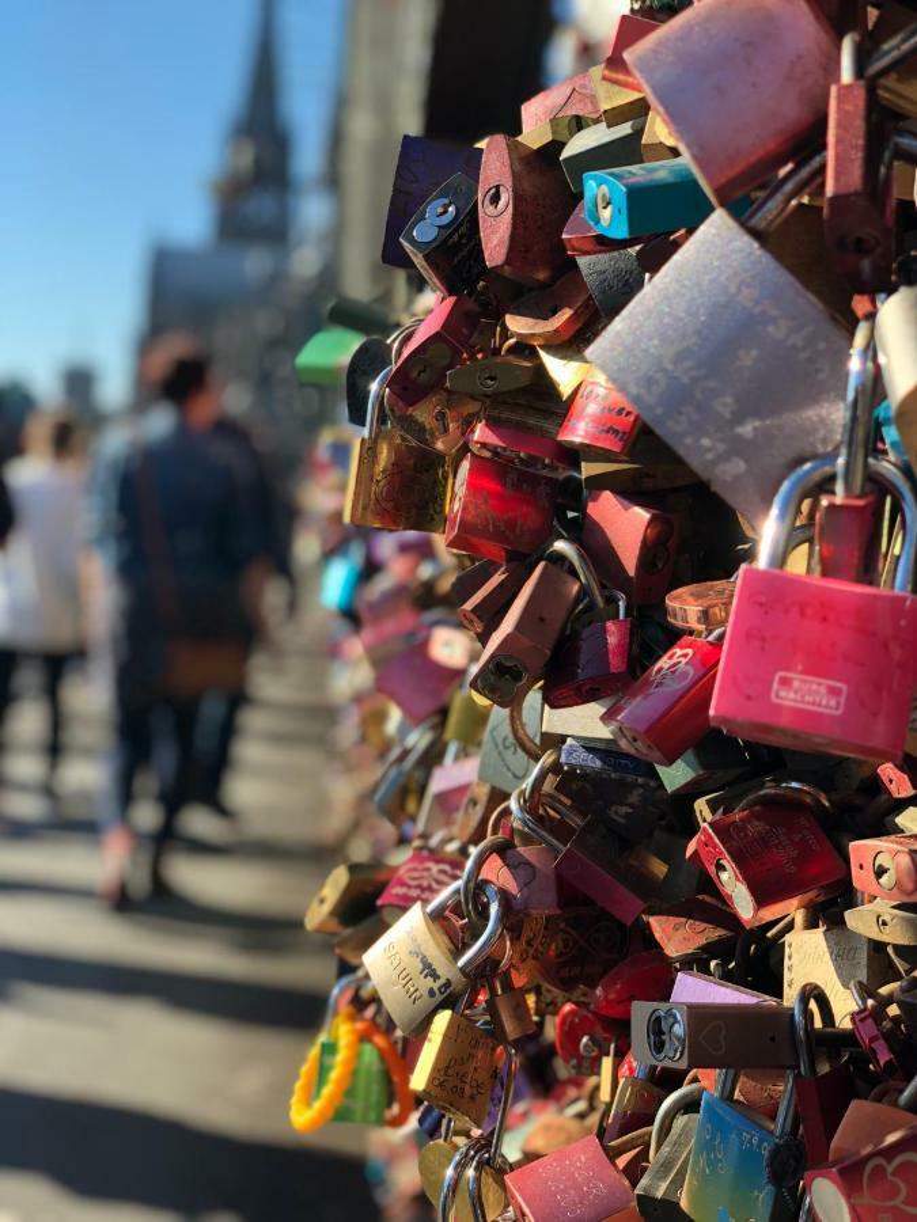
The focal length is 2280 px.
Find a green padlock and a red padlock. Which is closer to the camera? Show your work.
Green padlock: pixel (360, 1086), depth ≈ 92.2 cm
Red padlock: pixel (591, 648), depth ≈ 76.1 cm
Comparison: 76.1 < 92.2
Closer: red padlock
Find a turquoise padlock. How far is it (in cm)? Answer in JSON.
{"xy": [648, 198], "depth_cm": 71.9}
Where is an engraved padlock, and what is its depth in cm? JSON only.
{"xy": [394, 478], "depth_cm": 86.9}
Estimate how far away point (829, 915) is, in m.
0.753
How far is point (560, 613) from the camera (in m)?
0.769
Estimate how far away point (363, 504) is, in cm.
86.3
